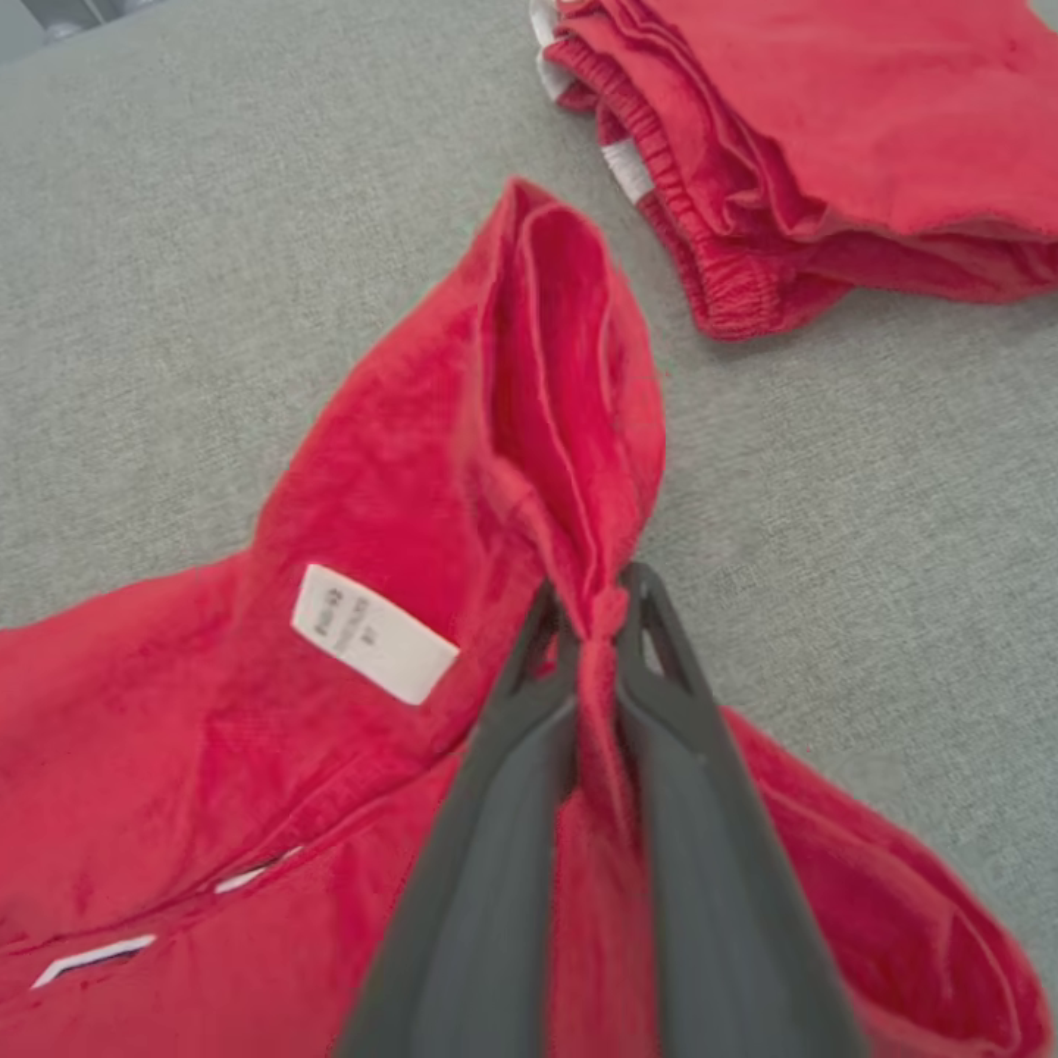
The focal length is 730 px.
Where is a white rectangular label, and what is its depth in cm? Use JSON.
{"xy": [346, 619], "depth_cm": 14.6}
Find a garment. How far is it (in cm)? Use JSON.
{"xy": [888, 144], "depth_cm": 17.5}
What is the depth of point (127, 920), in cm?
15.9
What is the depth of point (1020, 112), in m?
0.19
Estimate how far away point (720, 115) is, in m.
0.18
